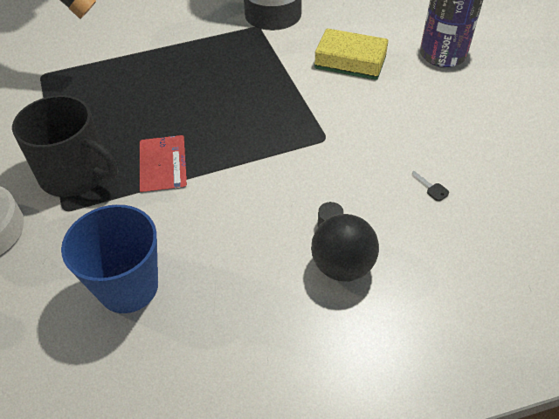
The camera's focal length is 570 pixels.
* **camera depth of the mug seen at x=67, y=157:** 24 inches
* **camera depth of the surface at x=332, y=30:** 32 inches
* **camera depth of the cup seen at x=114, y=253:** 23 inches
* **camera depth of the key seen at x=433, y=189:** 26 inches
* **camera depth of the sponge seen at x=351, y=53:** 30 inches
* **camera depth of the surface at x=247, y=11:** 34 inches
